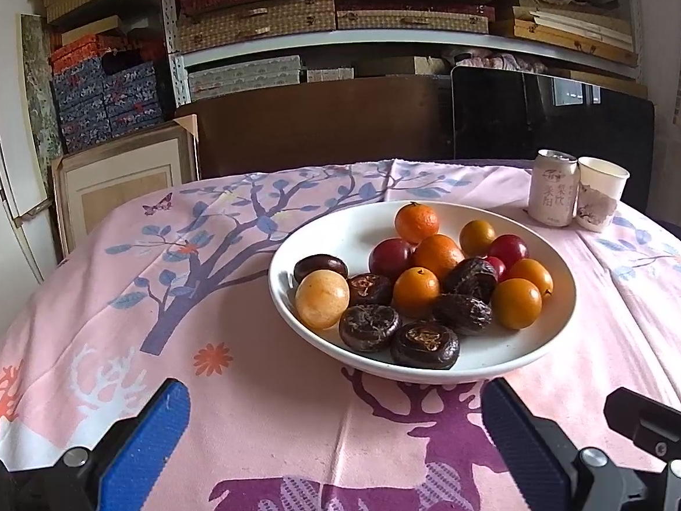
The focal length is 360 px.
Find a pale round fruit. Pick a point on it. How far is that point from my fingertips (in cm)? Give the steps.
Where the fingertips would meet: at (333, 376), depth: about 13.1 cm
Pale round fruit: at (321, 300), depth: about 23.6 cm
Ahead = object depth - fingertip depth = 23.6 - 13.1 = 10.5 cm
Right of the fingertips: about -0.8 cm
Down from the fingertips: about -2.3 cm
Straight-line distance = sqrt(ahead^2 + right^2 + down^2) = sqrt(10.5^2 + (-0.8)^2 + (-2.3)^2) = 10.8 cm
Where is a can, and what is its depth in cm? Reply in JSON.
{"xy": [554, 179], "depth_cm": 36.1}
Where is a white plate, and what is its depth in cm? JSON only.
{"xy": [347, 234], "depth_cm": 36.6}
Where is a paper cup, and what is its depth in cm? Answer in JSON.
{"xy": [603, 179], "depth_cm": 32.8}
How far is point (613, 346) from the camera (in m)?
0.221
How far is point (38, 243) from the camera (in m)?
1.057
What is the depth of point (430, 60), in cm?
108.5
